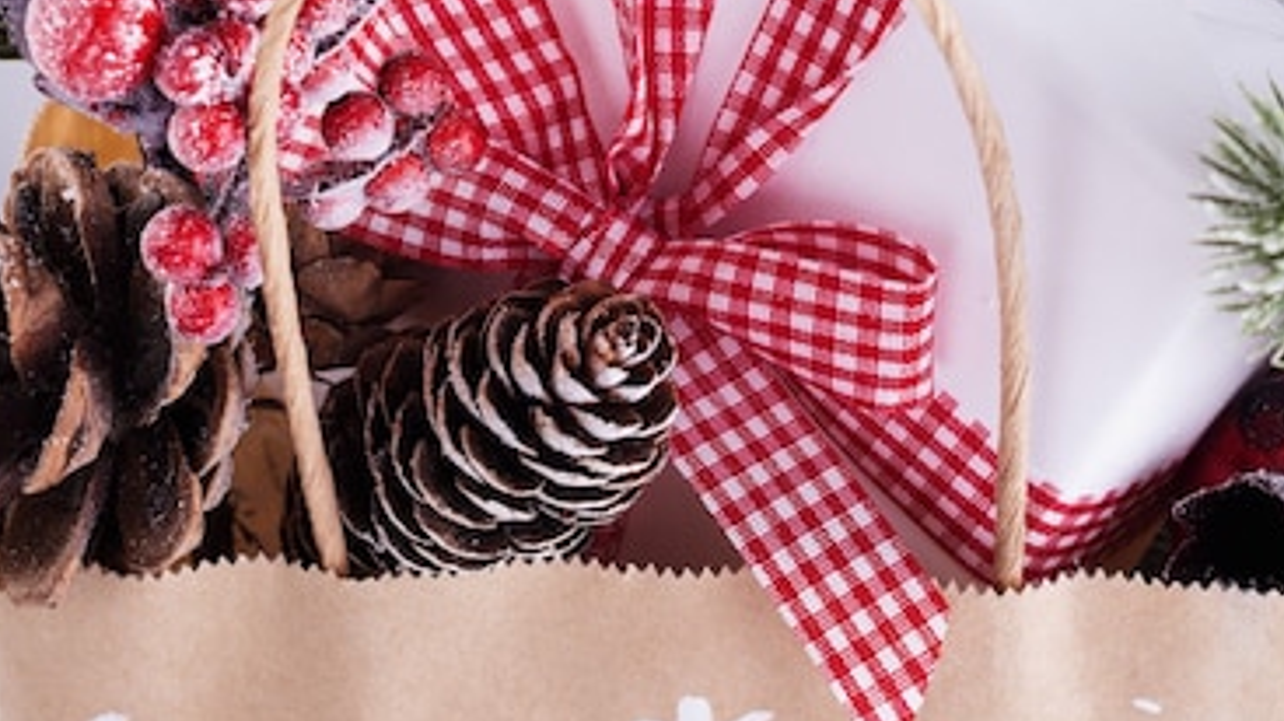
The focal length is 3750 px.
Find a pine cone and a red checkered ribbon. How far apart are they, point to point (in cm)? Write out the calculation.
Pine cone: pixel (502, 428), depth ≈ 53.8 cm
Red checkered ribbon: pixel (662, 243), depth ≈ 56.7 cm
Gap across the image ≈ 3.3 cm
Depth gap = 56.7 - 53.8 = 2.9 cm
Straight-line distance = √(gap across the image² + depth gap²) = √(3.3² + 2.9²) = 4.4 cm
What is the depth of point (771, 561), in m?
0.539
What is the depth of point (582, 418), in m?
0.535
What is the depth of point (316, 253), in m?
0.581
